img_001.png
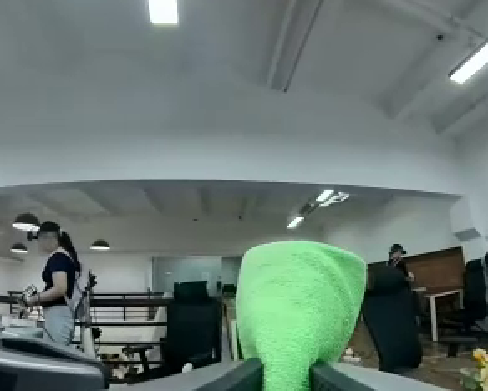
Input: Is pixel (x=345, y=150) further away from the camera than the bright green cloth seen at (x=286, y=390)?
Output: yes
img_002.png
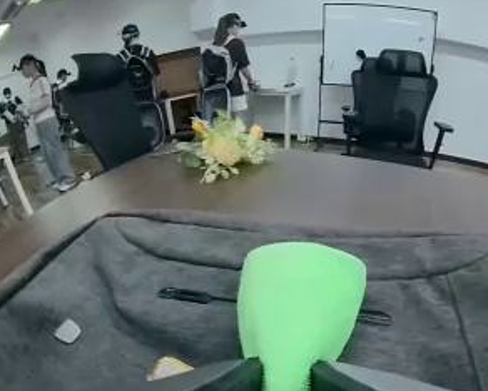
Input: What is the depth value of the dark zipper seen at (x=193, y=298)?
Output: about 0.18m
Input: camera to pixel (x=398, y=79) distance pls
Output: about 1.47m
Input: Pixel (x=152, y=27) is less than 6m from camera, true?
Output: yes
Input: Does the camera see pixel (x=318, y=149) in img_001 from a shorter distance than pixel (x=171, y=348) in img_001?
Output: no
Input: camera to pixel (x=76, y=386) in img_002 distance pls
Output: about 0.13m
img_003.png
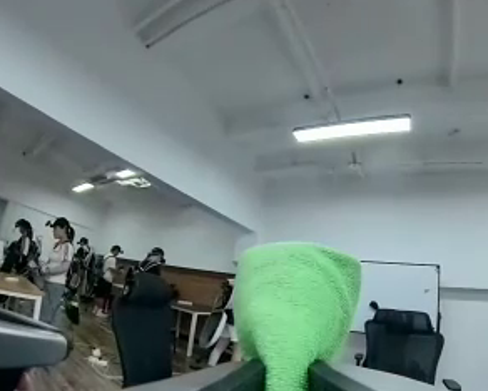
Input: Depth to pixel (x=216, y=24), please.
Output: about 2.29m
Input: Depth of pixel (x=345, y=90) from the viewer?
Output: about 2.63m
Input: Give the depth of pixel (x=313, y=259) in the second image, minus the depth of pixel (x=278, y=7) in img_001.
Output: -1.99m
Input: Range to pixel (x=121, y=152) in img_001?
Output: about 2.48m
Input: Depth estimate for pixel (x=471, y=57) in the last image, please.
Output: about 1.68m
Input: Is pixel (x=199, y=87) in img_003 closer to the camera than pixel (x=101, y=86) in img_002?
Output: no
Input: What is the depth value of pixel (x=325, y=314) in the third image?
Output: about 0.10m
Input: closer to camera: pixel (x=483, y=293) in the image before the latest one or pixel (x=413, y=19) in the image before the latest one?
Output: pixel (x=483, y=293) in the image before the latest one
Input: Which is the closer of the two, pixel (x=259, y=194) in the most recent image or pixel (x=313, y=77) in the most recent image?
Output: pixel (x=313, y=77) in the most recent image
